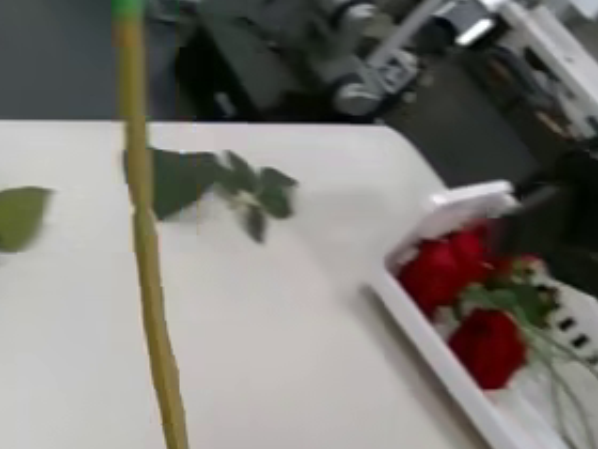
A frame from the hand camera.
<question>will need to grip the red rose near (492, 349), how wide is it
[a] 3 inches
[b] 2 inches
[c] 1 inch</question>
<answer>a</answer>
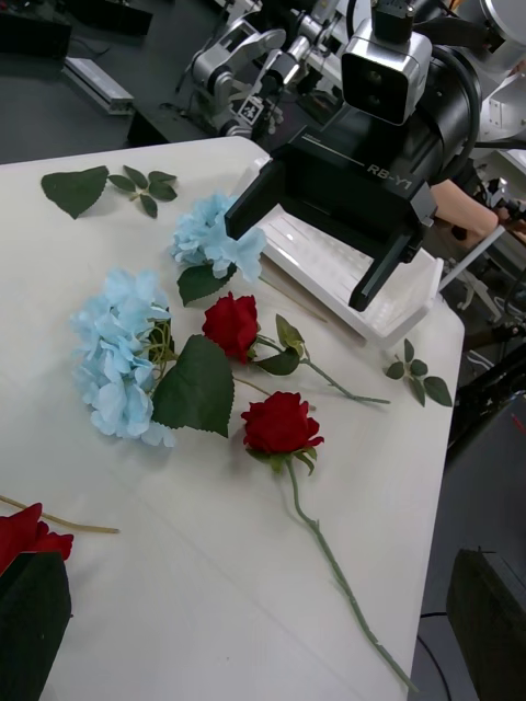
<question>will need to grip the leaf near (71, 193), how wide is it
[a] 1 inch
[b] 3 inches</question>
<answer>b</answer>
